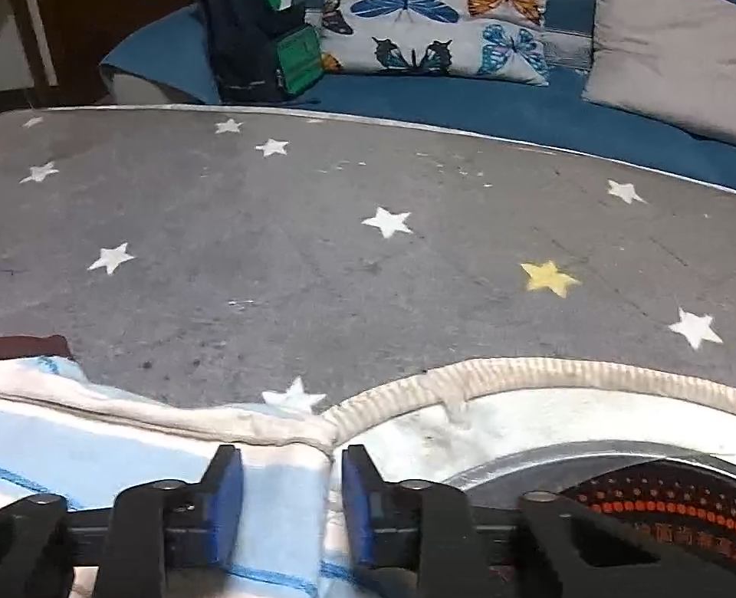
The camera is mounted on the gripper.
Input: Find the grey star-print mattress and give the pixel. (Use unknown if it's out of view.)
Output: (294, 239)
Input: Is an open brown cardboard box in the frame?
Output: No.
